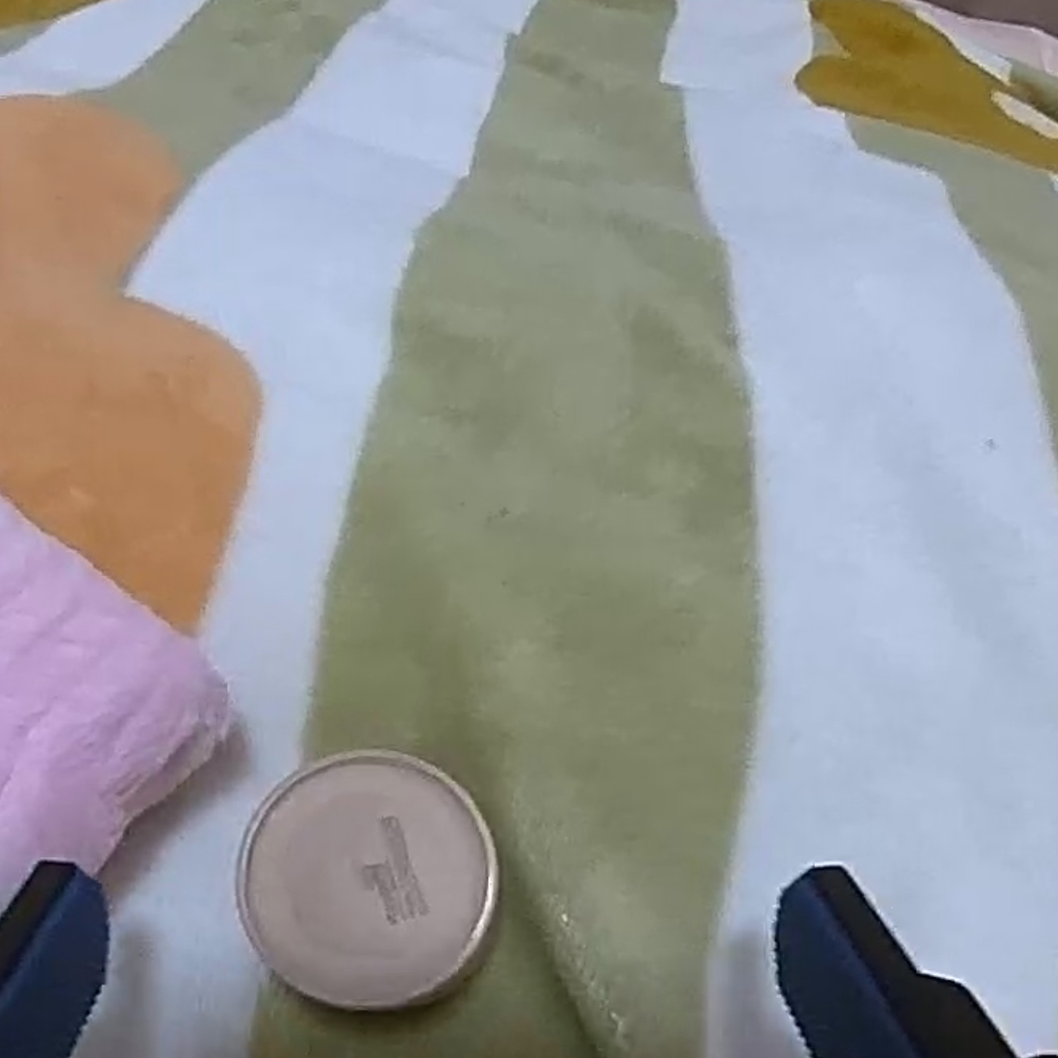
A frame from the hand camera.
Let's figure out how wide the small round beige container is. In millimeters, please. About 34mm, judging by the image.
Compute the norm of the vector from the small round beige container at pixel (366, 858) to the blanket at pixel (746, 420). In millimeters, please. About 108mm apart.
